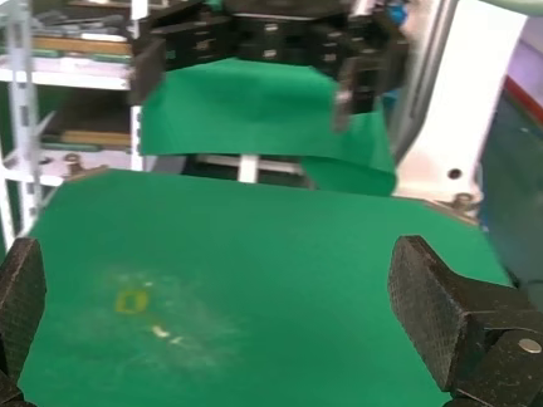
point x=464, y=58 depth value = 1655 mm
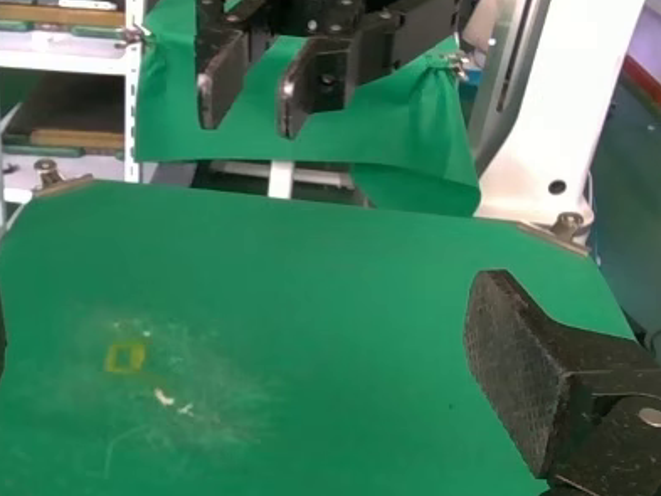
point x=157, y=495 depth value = 452 mm
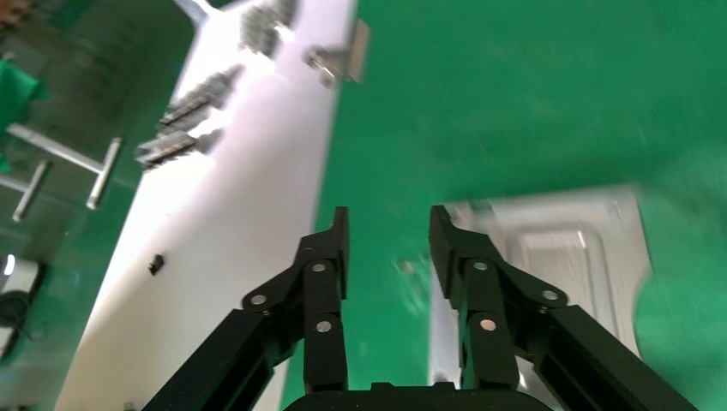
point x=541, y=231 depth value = 210 mm
